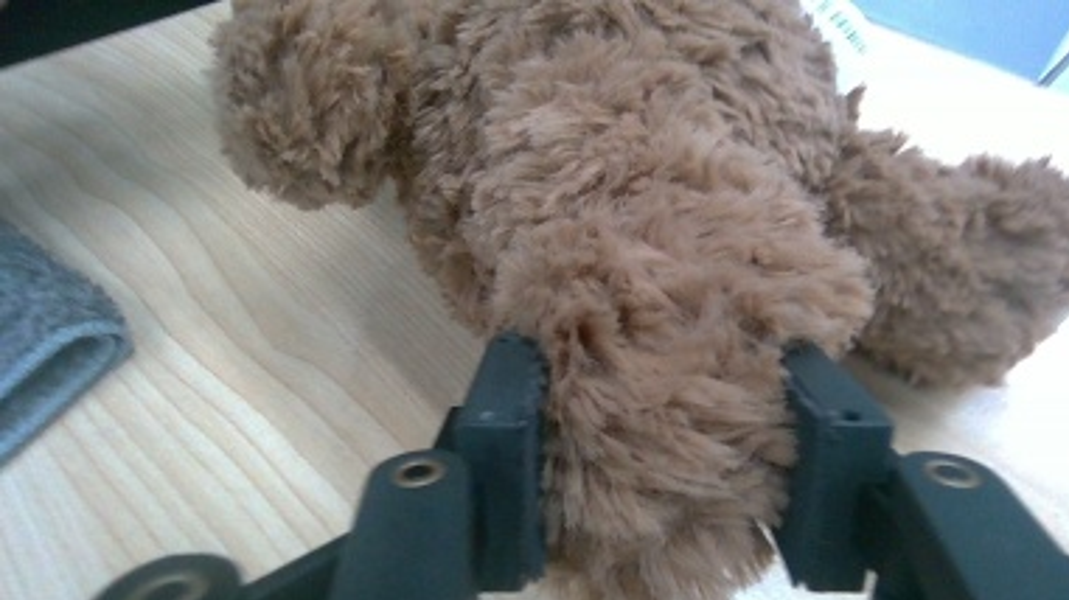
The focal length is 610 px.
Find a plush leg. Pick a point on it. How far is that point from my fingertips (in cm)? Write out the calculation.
Where the fingertips would meet: pixel (641, 371), depth ~ 11.2 cm
Plush leg: pixel (972, 231), depth ~ 15.8 cm
Forward = object depth - fingertip depth = 15.8 - 11.2 = 4.6 cm
Right of the fingertips ~ 9.0 cm
Down from the fingertips ~ -3.4 cm
Straight-line distance = sqrt(forward**2 + right**2 + down**2) = sqrt(4.6**2 + 9.0**2 + (-3.4)**2) = 10.7 cm
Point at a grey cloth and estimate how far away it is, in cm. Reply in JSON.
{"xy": [63, 332], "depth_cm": 18.2}
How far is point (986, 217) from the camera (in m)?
0.159
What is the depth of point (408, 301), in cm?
22.2
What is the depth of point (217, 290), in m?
0.222
